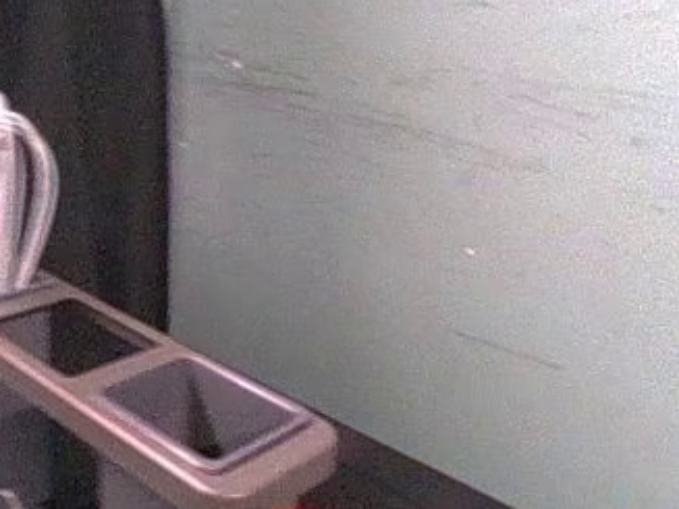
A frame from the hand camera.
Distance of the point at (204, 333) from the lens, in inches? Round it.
43 inches

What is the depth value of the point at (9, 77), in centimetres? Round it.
92 centimetres

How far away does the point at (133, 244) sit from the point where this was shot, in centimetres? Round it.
105 centimetres

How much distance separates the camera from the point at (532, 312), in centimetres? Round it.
81 centimetres

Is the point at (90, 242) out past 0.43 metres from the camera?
yes

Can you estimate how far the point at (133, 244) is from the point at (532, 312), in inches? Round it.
20 inches

